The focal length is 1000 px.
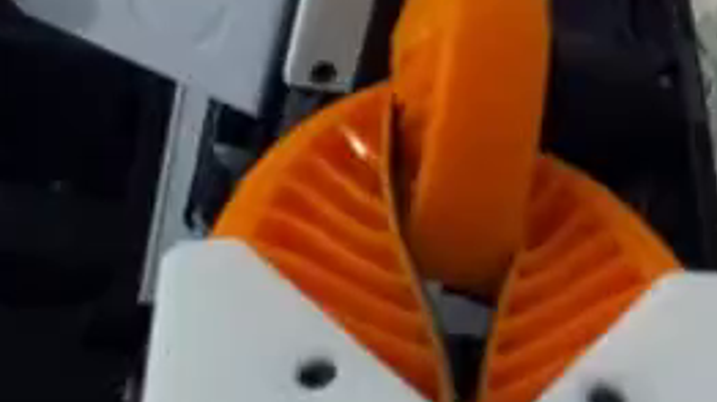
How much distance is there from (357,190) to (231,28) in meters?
0.132

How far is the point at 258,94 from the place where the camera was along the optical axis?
295mm

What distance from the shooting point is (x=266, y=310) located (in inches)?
6.01

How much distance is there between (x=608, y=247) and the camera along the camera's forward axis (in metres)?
0.170

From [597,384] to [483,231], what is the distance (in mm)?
38

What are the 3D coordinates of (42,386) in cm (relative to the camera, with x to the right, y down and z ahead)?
(-34.0, 19.9, 116.3)

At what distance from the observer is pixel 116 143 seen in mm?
3115

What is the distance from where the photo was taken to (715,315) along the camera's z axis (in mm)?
152

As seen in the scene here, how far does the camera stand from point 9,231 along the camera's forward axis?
3.037 meters

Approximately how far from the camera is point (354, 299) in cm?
16.1

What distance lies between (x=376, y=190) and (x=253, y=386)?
4.7 centimetres

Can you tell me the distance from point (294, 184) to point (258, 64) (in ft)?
0.409

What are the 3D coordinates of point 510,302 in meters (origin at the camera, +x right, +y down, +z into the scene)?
(0.025, 0.016, 0.164)

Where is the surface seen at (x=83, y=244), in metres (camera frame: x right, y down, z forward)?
(-0.794, 0.120, 3.060)

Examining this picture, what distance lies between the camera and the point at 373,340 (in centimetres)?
15.5

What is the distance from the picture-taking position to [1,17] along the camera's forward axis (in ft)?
1.016
